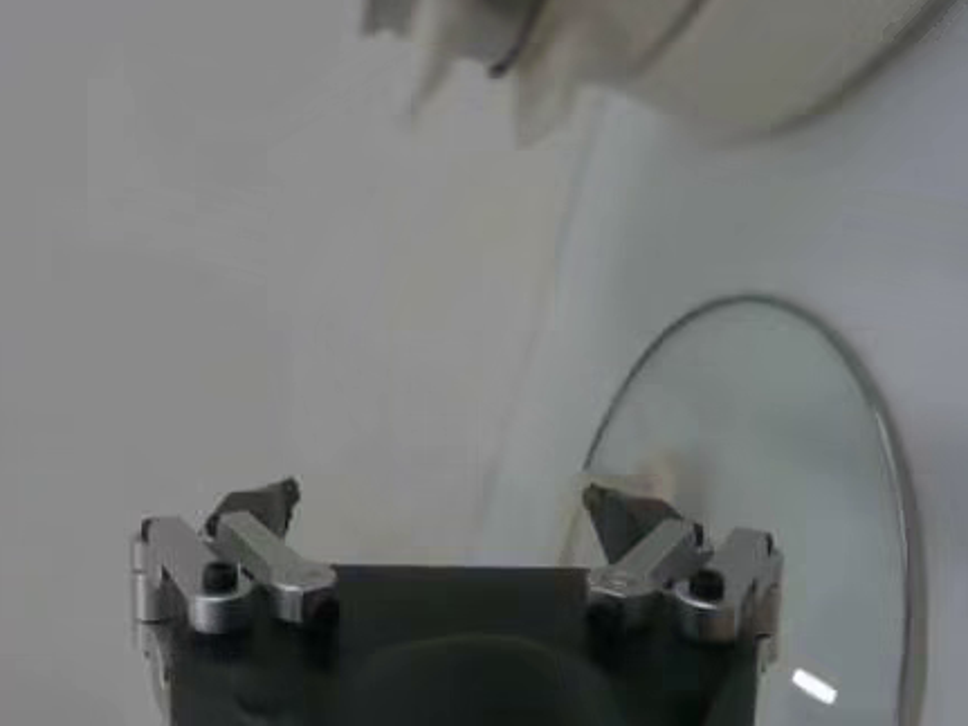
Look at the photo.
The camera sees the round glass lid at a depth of 341 mm.
